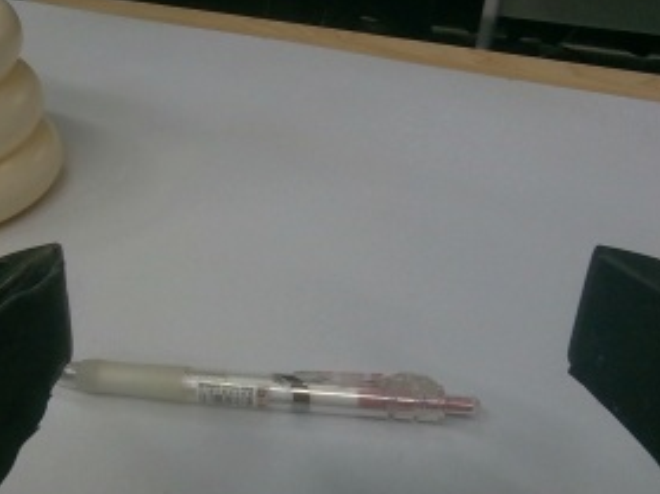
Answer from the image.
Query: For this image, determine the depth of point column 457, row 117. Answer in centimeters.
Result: Approximately 33.0 centimeters.
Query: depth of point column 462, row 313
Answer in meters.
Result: It's 0.210 meters away.
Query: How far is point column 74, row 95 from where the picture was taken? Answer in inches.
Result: I'd estimate 13.9 inches.
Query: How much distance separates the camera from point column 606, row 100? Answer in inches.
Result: Somewhere near 13.6 inches.
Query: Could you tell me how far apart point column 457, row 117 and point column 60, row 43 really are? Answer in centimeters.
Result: Estimated: 35.2 centimeters.
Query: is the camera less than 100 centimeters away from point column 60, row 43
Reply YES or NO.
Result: YES
